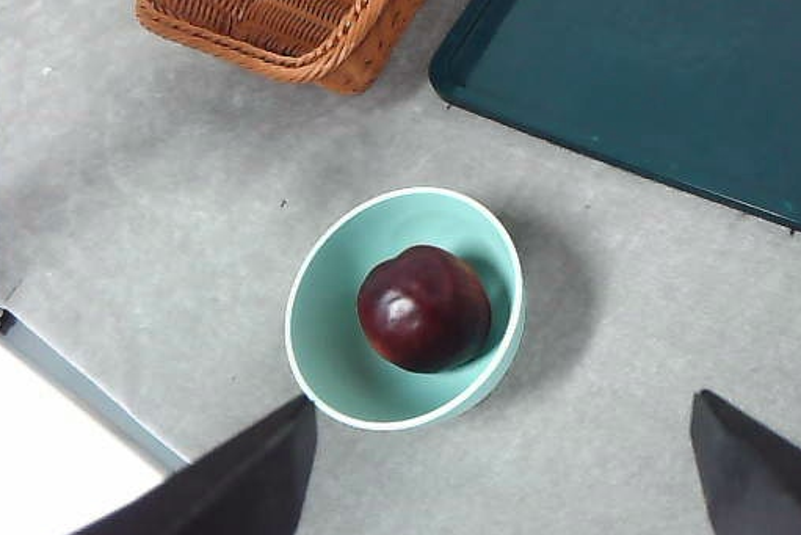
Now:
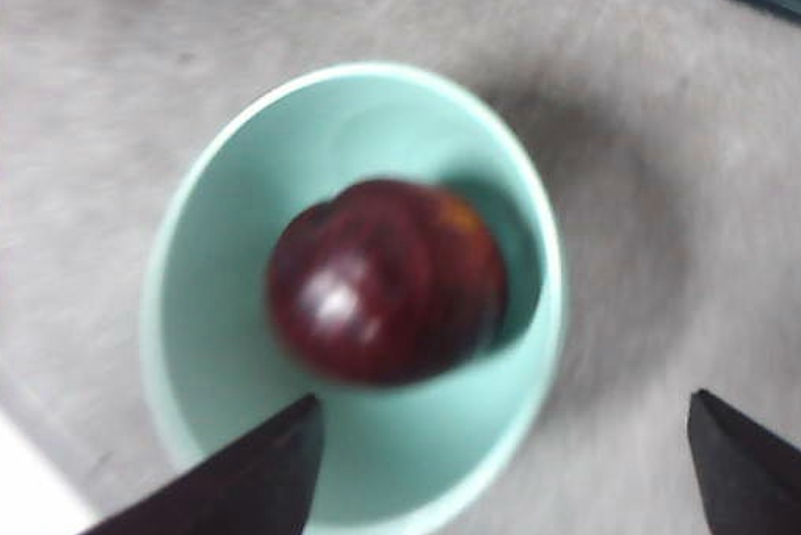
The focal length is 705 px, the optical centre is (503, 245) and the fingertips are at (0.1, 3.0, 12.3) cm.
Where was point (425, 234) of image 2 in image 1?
[450, 270]
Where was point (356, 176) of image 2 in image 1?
[408, 246]
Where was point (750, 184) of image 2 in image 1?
[623, 256]
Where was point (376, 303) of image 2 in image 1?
[422, 304]
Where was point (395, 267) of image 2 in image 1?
[433, 285]
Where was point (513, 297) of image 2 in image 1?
[493, 322]
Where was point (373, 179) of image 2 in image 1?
[420, 245]
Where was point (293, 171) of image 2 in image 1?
[368, 251]
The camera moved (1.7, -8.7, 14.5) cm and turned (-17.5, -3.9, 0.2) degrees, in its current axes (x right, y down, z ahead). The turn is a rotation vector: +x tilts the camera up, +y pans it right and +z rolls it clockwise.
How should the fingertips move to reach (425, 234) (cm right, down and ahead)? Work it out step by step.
Same point in image 1: (450, 270)
Lens distortion: small
Without the rotation = (450, 270) rotated by (17.5, 3.9, -0.2) degrees = (497, 50)
Disparity in y = 50 - 234 = -184 px
Pixels from centre = 50 - 245 = -195 px
Depth = (focal length · move down - pixels from centre · move ahead) / disparity = (705 · (-8.7) - (-195) · 14.5) / (-184) = (-6133.5 - (-2827.5)) / (-184) = -3306 / (-184) = 18.0 cm
Right of the camera = (x - centre x) · depth / focal length = (425 - 503) · 18.0 / 705 = -2.0 cm
Down from the camera = (y - centre y) · depth / focal length = (234 - 245) · 18.0 / 705 = -0.3 cm
Offset = (right, down, depth) - fingertips = (-2.0, -0.3, 18.0) - (0.1, 3.0, 12.3) = (-2.1, -3.3, 5.7) cm
Between the fingers? no
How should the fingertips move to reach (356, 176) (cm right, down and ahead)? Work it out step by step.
Same point in image 1: (408, 246)
Lens distortion: small
Without the rotation = (408, 246) rotated by (17.5, 3.9, -0.2) degrees = (453, 25)
Disparity in y = 25 - 176 = -151 px
Pixels from centre = 25 - 245 = -220 px
Depth = (focal length · move down - pixels from centre · move ahead) / disparity = (705 · (-8.7) - (-220) · 14.5) / (-151) = (-6133.5 - (-3190)) / (-151) = -2943.5 / (-151) = 19.5 cm
Right of the camera = (x - centre x) · depth / focal length = (356 - 503) · 19.5 / 705 = -4.1 cm
Down from the camera = (y - centre y) · depth / focal length = (176 - 245) · 19.5 / 705 = -1.9 cm
Offset = (right, down, depth) - fingertips = (-4.1, -1.9, 19.5) - (0.1, 3.0, 12.3) = (-4.2, -4.9, 7.2) cm
Between the fingers? no
